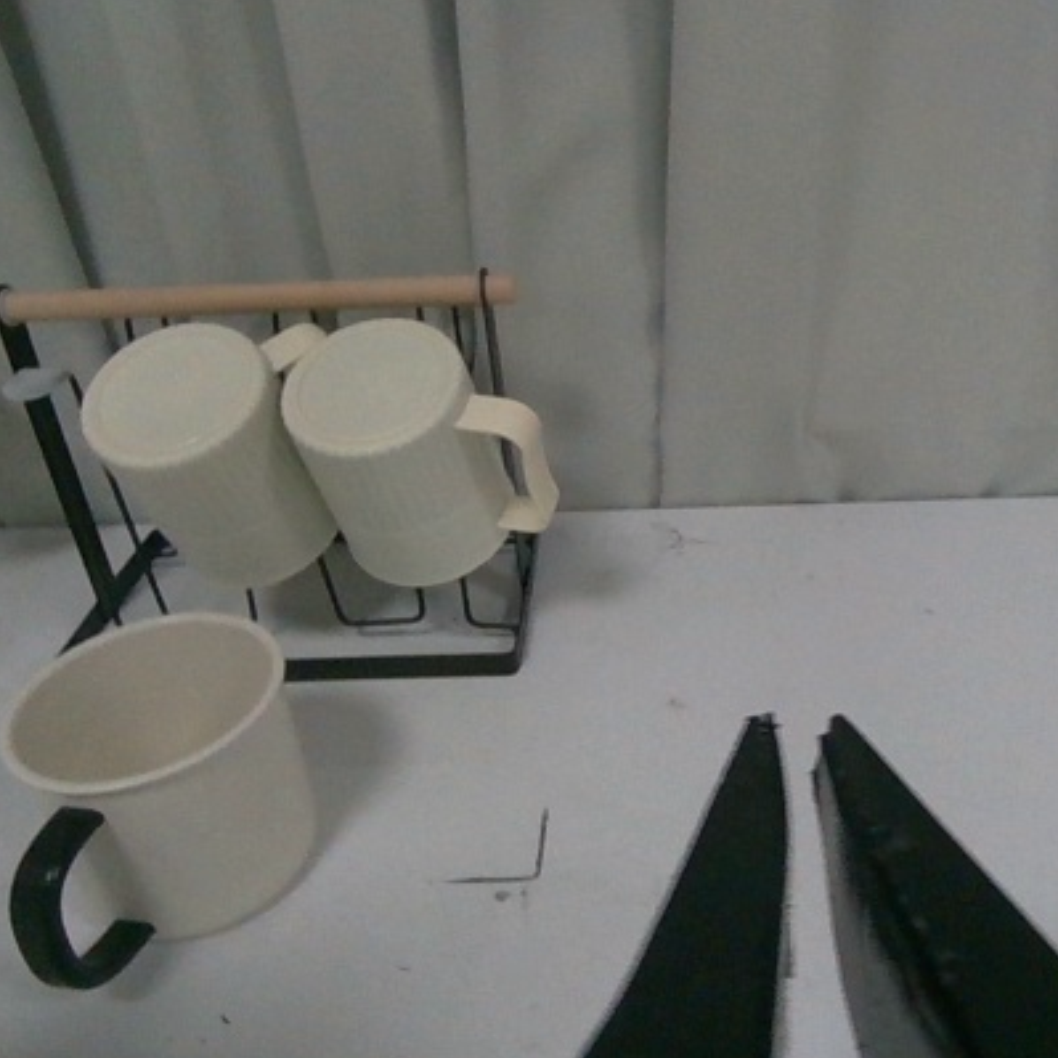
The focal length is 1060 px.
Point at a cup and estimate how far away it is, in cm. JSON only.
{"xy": [155, 741], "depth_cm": 42.1}
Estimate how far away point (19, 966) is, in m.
0.379
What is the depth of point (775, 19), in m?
0.462
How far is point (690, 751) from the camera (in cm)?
46.7
